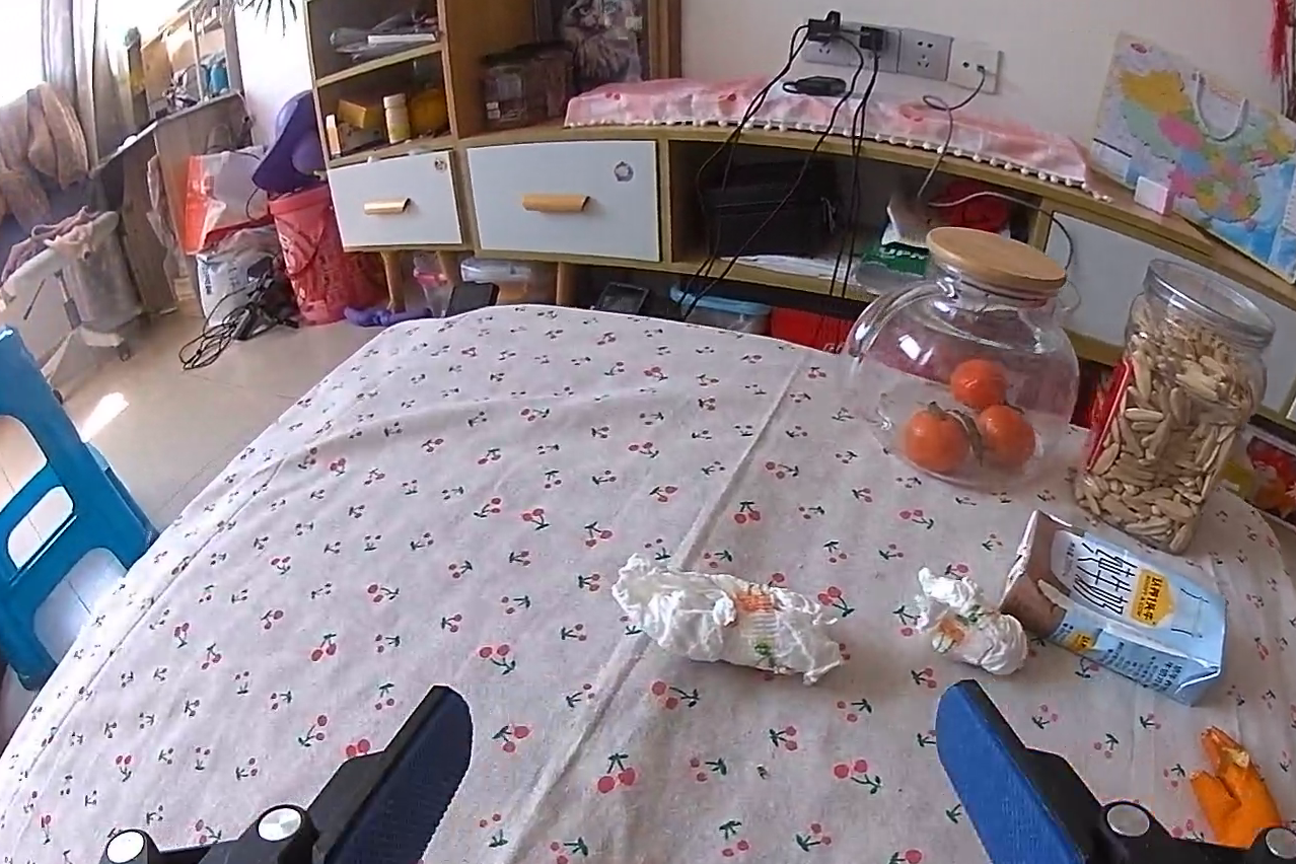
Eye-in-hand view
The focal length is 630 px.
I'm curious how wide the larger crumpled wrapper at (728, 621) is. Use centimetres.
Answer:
Maybe 3.5 cm.
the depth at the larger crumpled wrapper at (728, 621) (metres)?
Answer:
I'd estimate 0.239 m.
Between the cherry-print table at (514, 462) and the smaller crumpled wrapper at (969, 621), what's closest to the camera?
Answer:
The smaller crumpled wrapper is the nearer one.
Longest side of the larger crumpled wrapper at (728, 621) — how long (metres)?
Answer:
I make the larger crumpled wrapper at (728, 621) about 0.091 m.
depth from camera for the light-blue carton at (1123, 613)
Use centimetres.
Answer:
24.1 cm or so.
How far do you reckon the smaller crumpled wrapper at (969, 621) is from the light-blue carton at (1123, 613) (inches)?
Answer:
Close to 3.3 in.
